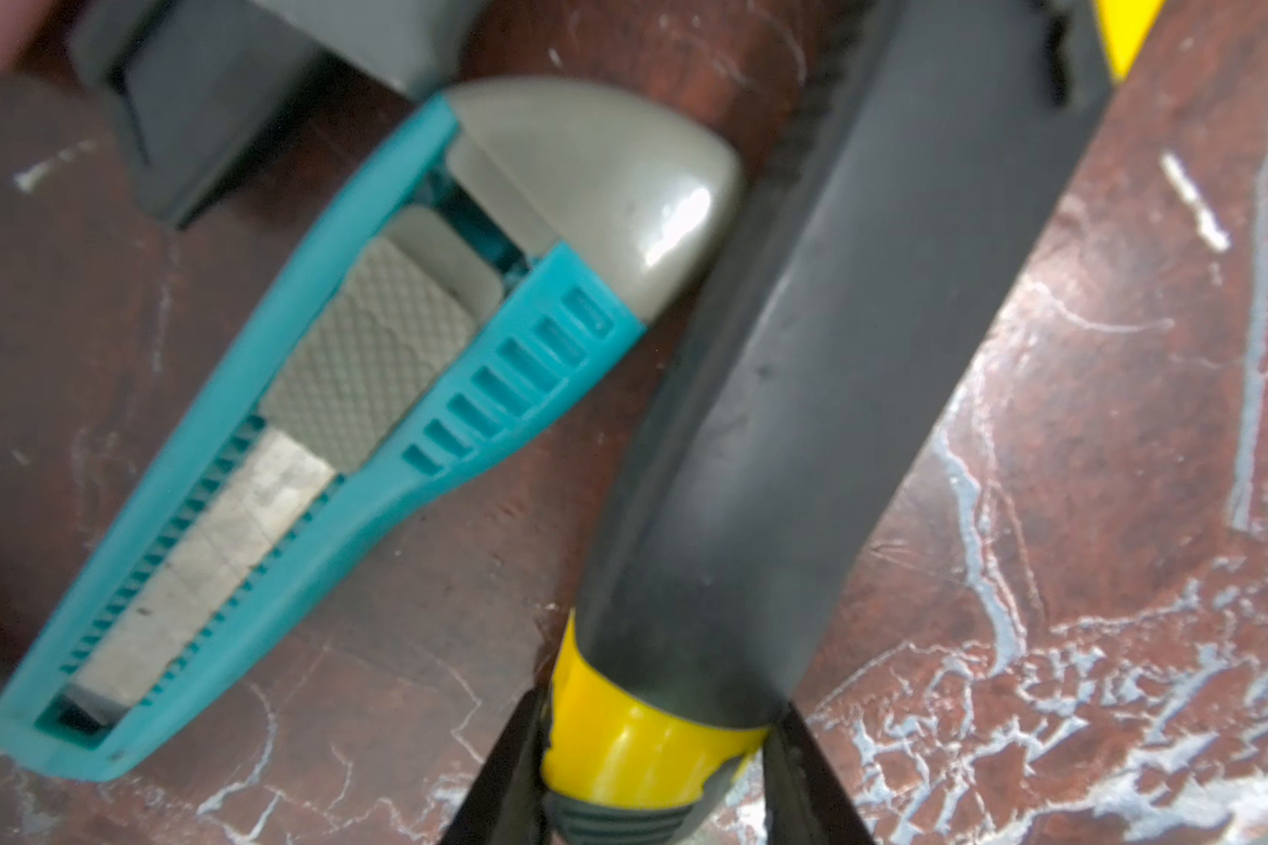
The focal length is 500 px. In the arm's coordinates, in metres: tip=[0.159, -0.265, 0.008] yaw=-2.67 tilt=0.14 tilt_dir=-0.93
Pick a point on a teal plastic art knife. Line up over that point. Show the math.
Teal plastic art knife: pixel (529, 219)
Where the gripper would land: (671, 720)
Error right in the image ≈ -0.016 m
Error up in the image ≈ 0.083 m
Image right, in the arm's axes = (cos(yaw), sin(yaw)) = (cos(-2.67), sin(-2.67)) = (-0.891, -0.454)
Image up, in the arm's axes = (-sin(yaw), cos(yaw)) = (0.454, -0.891)
Move = error right · image right + error up · image up = -0.016 · (-0.891, -0.454) + 0.083 · (0.454, -0.891) = (0.052, -0.067) m
New position = tip + move = (0.159, -0.265) + (0.052, -0.067) = (0.211, -0.332) m
Distance to move = √(0.052² + (-0.067)²) = 0.085 m
Lined up to begin with (within 0.02 m)? 0.085 ≥ 0.02, so no
